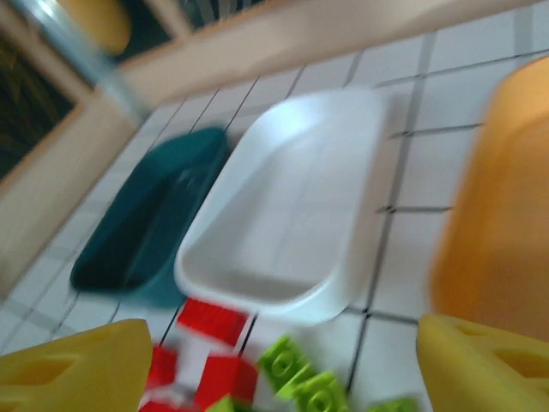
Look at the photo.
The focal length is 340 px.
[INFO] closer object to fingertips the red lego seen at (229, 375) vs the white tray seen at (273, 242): red lego
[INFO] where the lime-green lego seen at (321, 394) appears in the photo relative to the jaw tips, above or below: below
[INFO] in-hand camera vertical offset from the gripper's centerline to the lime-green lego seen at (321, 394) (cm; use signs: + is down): +13
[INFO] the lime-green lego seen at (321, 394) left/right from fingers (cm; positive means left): -3
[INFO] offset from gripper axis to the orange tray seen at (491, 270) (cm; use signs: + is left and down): (-15, +7)
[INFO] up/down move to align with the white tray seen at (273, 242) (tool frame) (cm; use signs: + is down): +11
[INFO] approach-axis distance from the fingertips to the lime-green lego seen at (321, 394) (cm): 8
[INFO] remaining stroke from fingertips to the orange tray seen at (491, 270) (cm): 12
